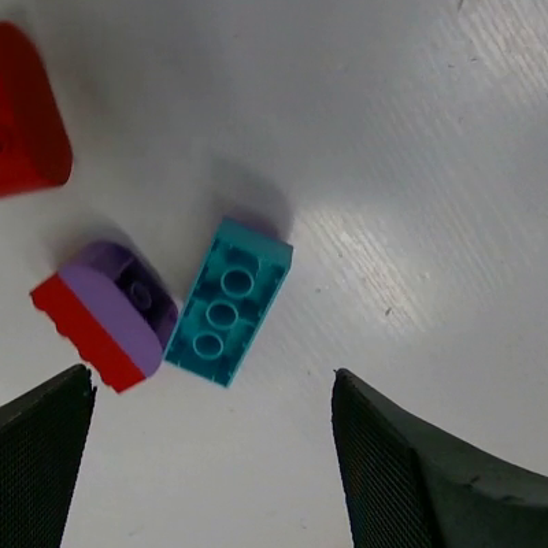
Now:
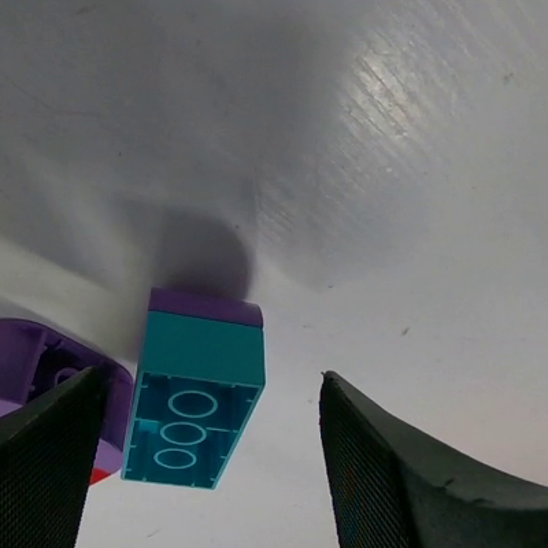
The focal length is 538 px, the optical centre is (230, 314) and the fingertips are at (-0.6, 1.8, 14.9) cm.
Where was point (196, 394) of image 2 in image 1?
[238, 276]
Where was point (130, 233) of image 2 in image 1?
[213, 182]
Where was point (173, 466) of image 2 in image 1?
[203, 355]
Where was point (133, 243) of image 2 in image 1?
[213, 189]
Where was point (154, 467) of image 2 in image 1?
[189, 353]
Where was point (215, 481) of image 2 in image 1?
[232, 376]
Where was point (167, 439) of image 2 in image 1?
[209, 319]
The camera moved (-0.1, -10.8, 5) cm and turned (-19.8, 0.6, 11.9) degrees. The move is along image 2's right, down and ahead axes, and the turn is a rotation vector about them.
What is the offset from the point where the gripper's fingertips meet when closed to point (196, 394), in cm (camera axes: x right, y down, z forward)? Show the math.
Match in image 1: (238, 276)
Lens distortion: small
Corrected for the turn = (238, 276) rotated by (19.8, -0.6, -11.9) degrees = (203, 77)
Parallax in y = 77 − 394 = -317 px
Pixels from centre = 77 − 314 = -237 px
Depth = (focal length × move down − pixels from centre × move ahead) ÷ parallax = (538 × (-10.8) − (-237) × 5) ÷ (-317) = (-5810.4 − (-1185)) ÷ (-317) = -4625.4 ÷ (-317) = 14.6 cm
Right of the camera = (x − centre x) × depth ÷ focal length = (196 − 230) × 14.6 ÷ 538 = -0.9 cm
Down from the camera = (y − centre y) × depth ÷ focal length = (394 − 314) × 14.6 ÷ 538 = 2.2 cm
From the fingertips = (right, down, depth) − fingertips = (-0.9, 2.2, 14.6) − (-0.6, 1.8, 14.9) = (-0.3, 0.4, -0.3) cm
Would closing now pinch that exact spot? yes
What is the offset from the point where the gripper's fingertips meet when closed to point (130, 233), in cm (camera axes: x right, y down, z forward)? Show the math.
Match in image 1: (213, 182)
Lens distortion: small
Corrected for the turn = (213, 182) rotated by (19.8, -0.6, -11.9) degrees = (151, -33)
Parallax in y = -33 − 233 = -266 px
Pixels from centre = -33 − 314 = -347 px
Depth = (focal length × move down − pixels from centre × move ahead) ÷ parallax = (538 × (-10.8) − (-347) × 5) ÷ (-266) = (-5810.4 − (-1735)) ÷ (-266) = -4075.4 ÷ (-266) = 15.3 cm
Right of the camera = (x − centre x) × depth ÷ focal length = (130 − 230) × 15.3 ÷ 538 = -2.8 cm
Down from the camera = (y − centre y) × depth ÷ focal length = (233 − 314) × 15.3 ÷ 538 = -2.3 cm
From the fingertips = (right, down, depth) − fingertips = (-2.8, -2.3, 15.3) − (-0.6, 1.8, 14.9) = (-2.2, -4.1, 0.4) cm
Would closing now pinch that exact spot? no
